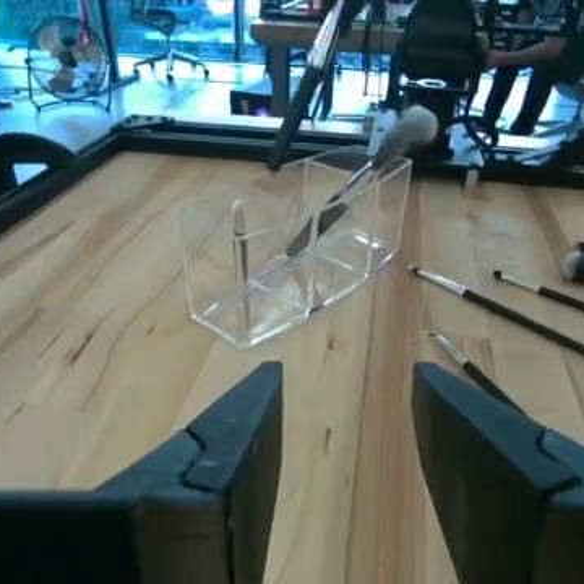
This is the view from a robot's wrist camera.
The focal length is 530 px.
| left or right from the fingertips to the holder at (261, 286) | Left |
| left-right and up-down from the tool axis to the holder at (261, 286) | 4 cm left; 7 cm down |
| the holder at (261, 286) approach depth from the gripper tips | 27 cm |
